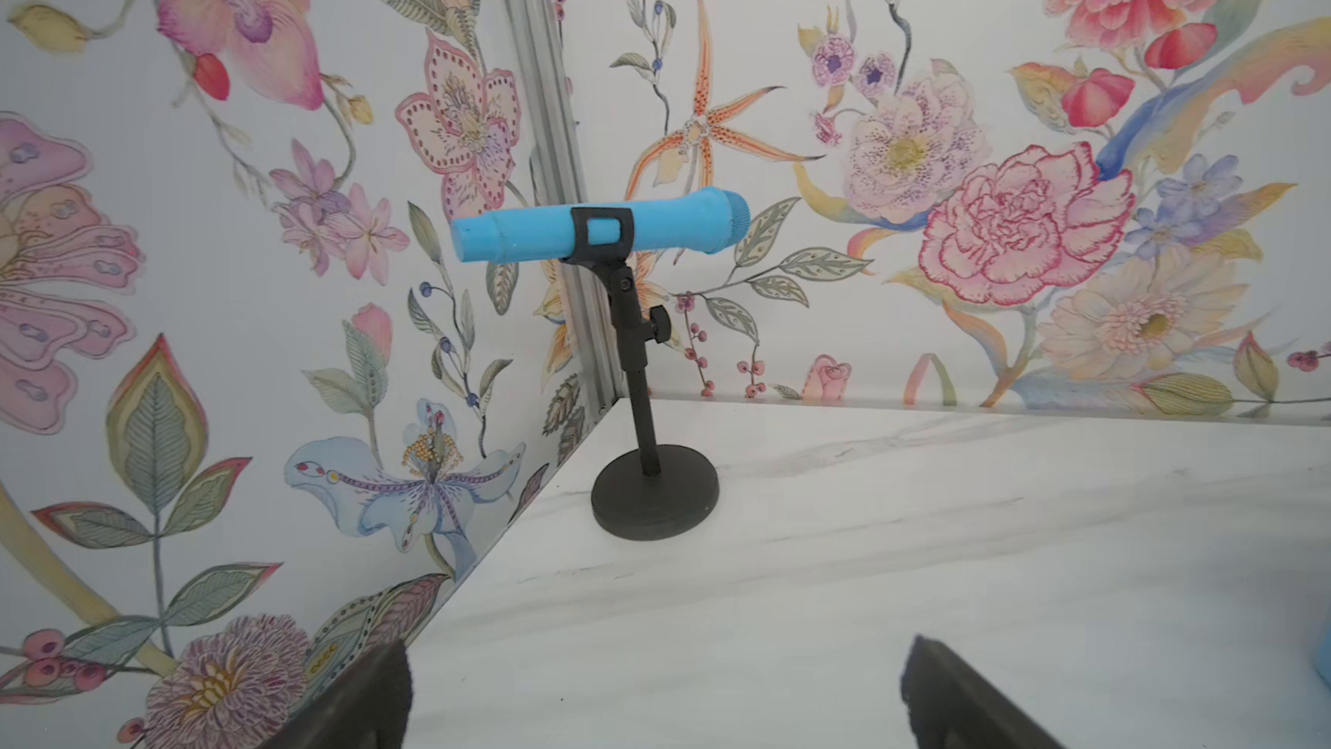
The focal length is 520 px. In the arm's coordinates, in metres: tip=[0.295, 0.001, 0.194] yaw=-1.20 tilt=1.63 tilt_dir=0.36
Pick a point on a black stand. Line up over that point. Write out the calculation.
Black stand: at (652, 490)
Where the gripper would land: below the image
Gap right in the image: about -0.022 m
Gap up in the image: about 0.302 m
Image right, in the arm's axes = (cos(yaw), sin(yaw)) = (cos(-1.20), sin(-1.20)) = (0.362, -0.932)
Image up, in the arm's axes = (-sin(yaw), cos(yaw)) = (0.932, 0.362)
Move = gap right * image right + gap up * image up = -0.022 * (0.362, -0.932) + 0.302 * (0.932, 0.362) = (0.273, 0.130) m
New position = tip + move = (0.295, 0.001) + (0.273, 0.130) = (0.568, 0.131) m
Length of the move = sqrt(0.273^2 + 0.130^2) = 0.302 m
Already lined up (within 0.02 m)? 0.302 >= 0.02, so no
